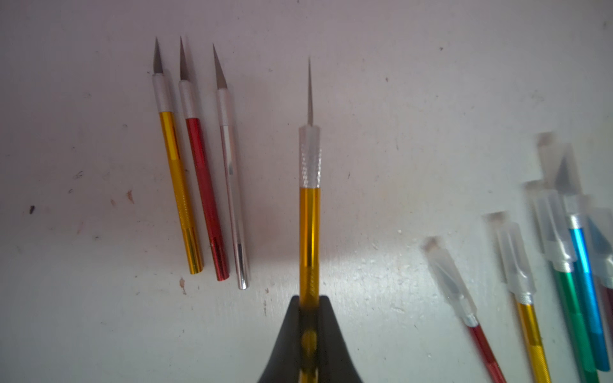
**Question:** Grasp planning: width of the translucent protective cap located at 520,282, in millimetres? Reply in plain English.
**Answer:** The span of the translucent protective cap located at 520,282 from edge to edge is 16 mm.

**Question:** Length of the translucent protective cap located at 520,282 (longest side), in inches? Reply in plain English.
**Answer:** A ruler laid along the translucent protective cap located at 520,282 would read about 2.0 in.

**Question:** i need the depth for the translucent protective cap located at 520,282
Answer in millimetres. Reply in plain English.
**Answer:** The z-distance from the camera to the translucent protective cap located at 520,282 is 136 mm.

